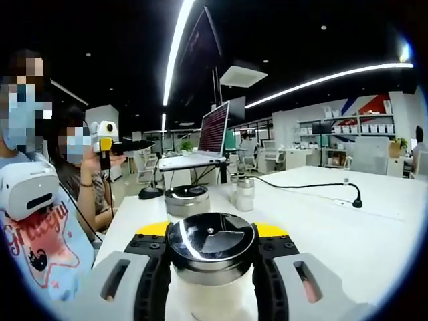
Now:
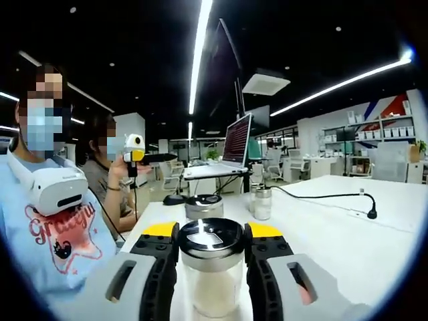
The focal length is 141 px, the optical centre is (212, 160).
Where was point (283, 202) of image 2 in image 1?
[264, 192]
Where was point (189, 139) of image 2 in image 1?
[162, 131]
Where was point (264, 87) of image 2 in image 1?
[240, 80]
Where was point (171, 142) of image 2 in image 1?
[145, 134]
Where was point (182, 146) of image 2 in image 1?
[155, 138]
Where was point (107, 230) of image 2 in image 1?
[82, 232]
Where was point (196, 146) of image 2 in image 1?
[170, 138]
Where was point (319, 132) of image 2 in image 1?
[294, 125]
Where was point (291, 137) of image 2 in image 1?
[265, 129]
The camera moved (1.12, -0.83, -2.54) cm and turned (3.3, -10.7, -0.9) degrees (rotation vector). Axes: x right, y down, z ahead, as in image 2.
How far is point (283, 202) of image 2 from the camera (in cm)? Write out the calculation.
Match in image 1: (264, 192)
Lens distortion: too large to triangulate
Depth: about 45.8 cm
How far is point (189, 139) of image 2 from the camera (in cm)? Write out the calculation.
Match in image 1: (162, 131)
Lens distortion: small
Corrected for the turn = (162, 131) rotated by (-3.3, 10.7, 0.9) degrees = (191, 140)
Parallax in x = 191 - 189 = 2 px, too small to triangulate
Depth: about 519.9 cm
